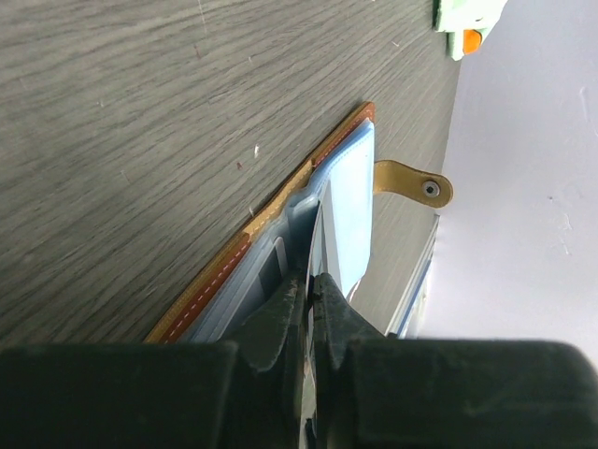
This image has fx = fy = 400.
Prompt: Need to know the nearer one: the spot at pixel (78,239) or the spot at pixel (323,253).
A: the spot at pixel (323,253)
B: the spot at pixel (78,239)
Response: B

Prompt: How far is the spot at pixel (422,44) located from the spot at pixel (422,296)?
A: 2052 millimeters
B: 960 millimeters
C: 449 millimeters
Response: C

Prompt: Compute the depth of the spot at pixel (124,65) in camera coordinates.
A: 75 millimeters
B: 44 millimeters
Response: A

Prompt: Depth estimate for the spot at pixel (422,44), please.
A: 501 millimeters
B: 134 millimeters
C: 970 millimeters
D: 259 millimeters
Response: D

Prompt: The spot at pixel (417,325) is how far from the camera?
A: 4054 millimeters
B: 647 millimeters
C: 1193 millimeters
D: 2199 millimeters
Response: B

Prompt: Check whether the distance from the camera to the spot at pixel (220,56) exceeds 71 millimeters.
A: No
B: Yes
Response: B

Prompt: Estimate how far from the lens the spot at pixel (422,296) is.
A: 321 millimeters
B: 1224 millimeters
C: 627 millimeters
Response: C

